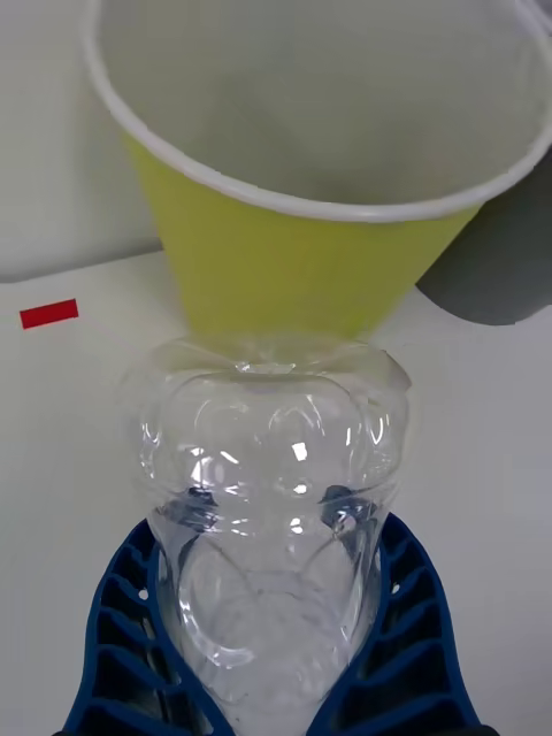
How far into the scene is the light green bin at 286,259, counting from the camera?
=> Approx. 196 mm
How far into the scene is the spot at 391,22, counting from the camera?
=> Approx. 266 mm
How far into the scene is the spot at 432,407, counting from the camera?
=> Approx. 386 mm
